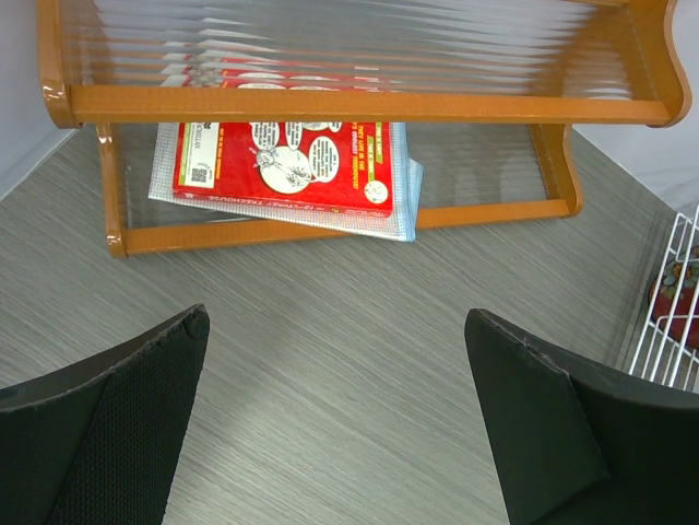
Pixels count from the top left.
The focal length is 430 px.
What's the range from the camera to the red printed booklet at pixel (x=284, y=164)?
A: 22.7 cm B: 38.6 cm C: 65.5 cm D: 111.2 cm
B

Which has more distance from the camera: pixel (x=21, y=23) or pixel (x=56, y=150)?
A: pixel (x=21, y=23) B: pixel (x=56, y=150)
B

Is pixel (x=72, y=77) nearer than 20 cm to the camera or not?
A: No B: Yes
A

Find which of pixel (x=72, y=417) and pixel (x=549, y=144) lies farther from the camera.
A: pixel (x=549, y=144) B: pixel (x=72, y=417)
A

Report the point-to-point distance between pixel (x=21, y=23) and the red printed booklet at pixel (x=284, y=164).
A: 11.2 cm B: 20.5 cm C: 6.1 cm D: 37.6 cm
B

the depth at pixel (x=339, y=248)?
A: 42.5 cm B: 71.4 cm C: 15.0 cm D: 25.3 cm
A

